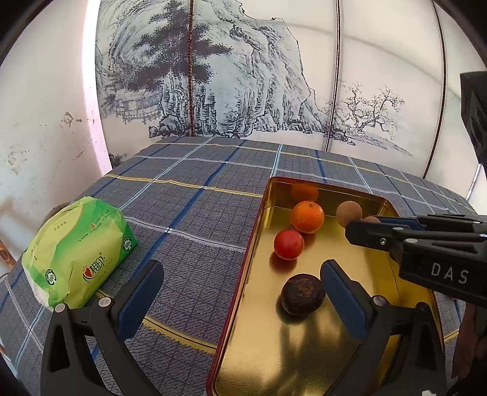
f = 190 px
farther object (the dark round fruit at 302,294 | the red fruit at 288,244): red fruit
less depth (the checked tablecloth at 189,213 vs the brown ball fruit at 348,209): brown ball fruit
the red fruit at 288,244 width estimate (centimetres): 3
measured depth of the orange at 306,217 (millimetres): 203
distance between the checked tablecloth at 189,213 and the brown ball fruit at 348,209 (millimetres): 193
